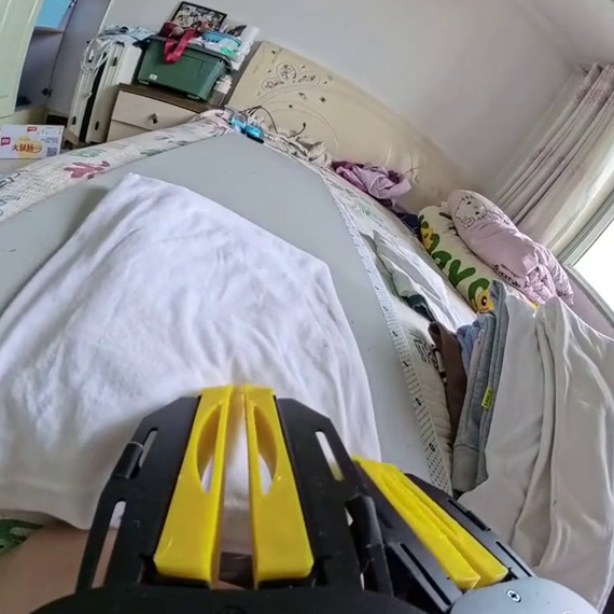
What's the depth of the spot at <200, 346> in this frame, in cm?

around 20 cm

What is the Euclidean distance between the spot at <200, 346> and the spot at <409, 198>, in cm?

around 271 cm

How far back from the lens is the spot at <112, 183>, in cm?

around 37 cm

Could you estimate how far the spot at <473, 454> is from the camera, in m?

around 0.35 m

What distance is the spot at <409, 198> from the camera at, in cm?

around 254 cm

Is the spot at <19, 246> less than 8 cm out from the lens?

no

